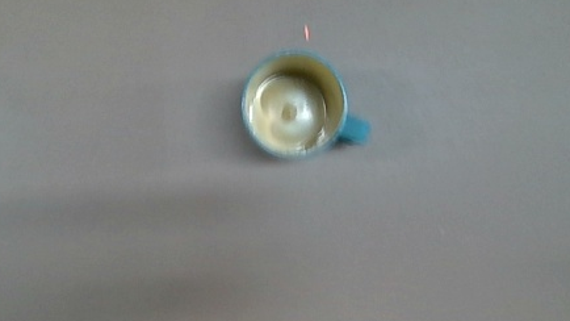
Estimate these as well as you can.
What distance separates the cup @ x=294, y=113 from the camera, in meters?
0.488 meters
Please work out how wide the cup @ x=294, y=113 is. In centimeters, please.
9.3 centimeters
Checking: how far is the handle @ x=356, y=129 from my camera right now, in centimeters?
47.0 centimeters
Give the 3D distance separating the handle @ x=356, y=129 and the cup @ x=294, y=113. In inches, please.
2.4 inches
